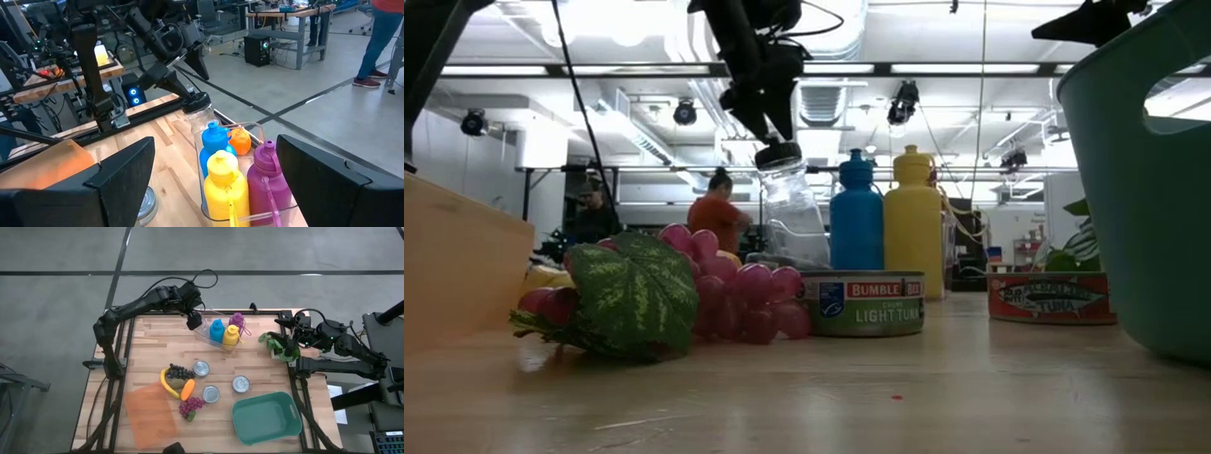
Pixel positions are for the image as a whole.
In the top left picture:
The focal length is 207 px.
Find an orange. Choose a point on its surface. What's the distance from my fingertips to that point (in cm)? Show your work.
Where the fingertips would meet: at (220, 149), depth ~ 10.9 cm
Orange: at (239, 140), depth ~ 57.0 cm
Forward = object depth - fingertip depth = 57.0 - 10.9 = 46.1 cm
Right of the fingertips ~ 9.6 cm
Down from the fingertips ~ 5.5 cm
Straight-line distance = sqrt(forward**2 + right**2 + down**2) = sqrt(46.1**2 + 9.6**2 + 5.5**2) = 47.4 cm
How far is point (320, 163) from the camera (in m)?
0.074
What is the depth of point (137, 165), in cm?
8.4
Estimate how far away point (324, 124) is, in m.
2.079
